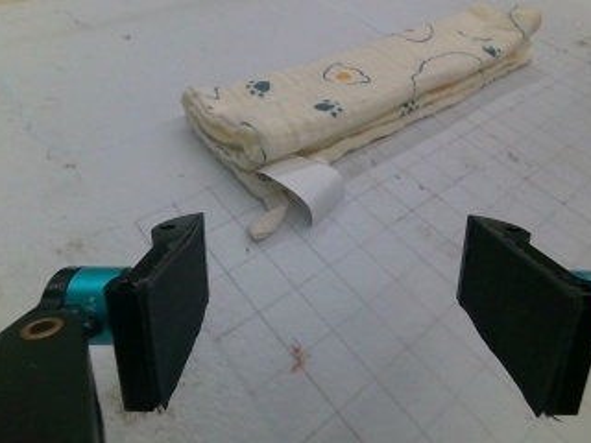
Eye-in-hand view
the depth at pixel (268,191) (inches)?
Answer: 7.9 in
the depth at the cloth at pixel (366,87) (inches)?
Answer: 9.3 in
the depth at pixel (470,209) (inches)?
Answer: 8.5 in
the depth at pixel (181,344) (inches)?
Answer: 3.3 in
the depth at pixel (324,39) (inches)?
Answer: 12.9 in
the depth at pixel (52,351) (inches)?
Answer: 2.3 in
